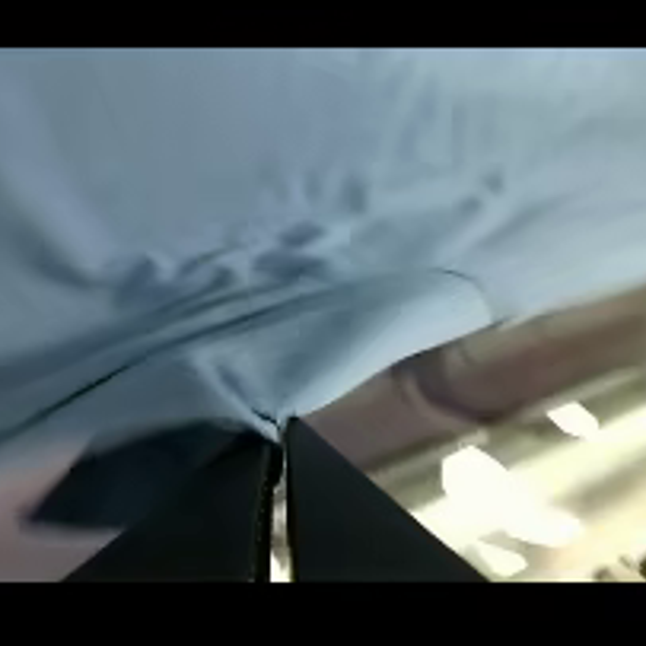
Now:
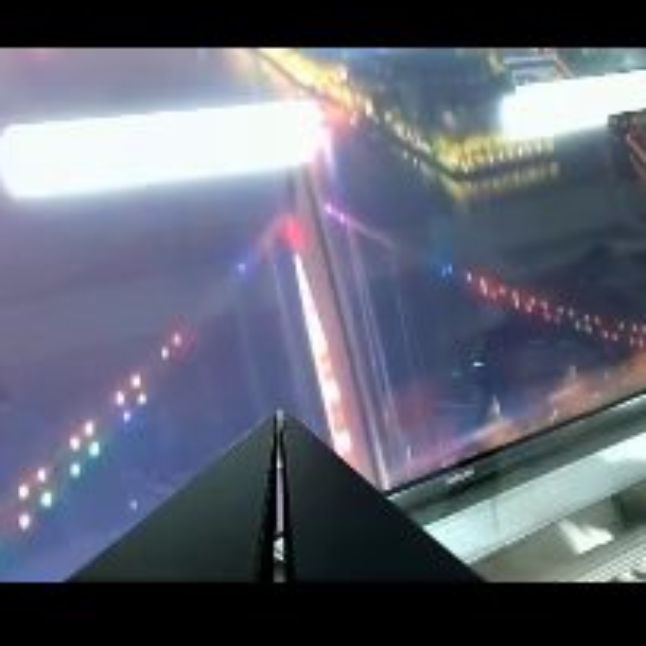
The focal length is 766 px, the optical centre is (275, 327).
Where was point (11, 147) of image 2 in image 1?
out of view
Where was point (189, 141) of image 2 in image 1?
out of view
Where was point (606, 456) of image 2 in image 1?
[616, 428]
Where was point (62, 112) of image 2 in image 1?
out of view
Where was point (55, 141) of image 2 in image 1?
out of view
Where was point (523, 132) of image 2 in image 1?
out of view
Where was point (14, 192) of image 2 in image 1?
out of view
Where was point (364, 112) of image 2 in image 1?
out of view
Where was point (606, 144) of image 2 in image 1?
out of view
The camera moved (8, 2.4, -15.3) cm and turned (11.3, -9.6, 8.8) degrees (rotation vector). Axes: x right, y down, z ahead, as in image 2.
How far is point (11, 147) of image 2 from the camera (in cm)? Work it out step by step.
Same point in image 1: out of view, so can't triangulate
Estimated depth ≈ 43.4 cm
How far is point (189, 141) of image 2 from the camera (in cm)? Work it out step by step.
Same point in image 1: out of view, so can't triangulate
Estimated depth ≈ 48.0 cm
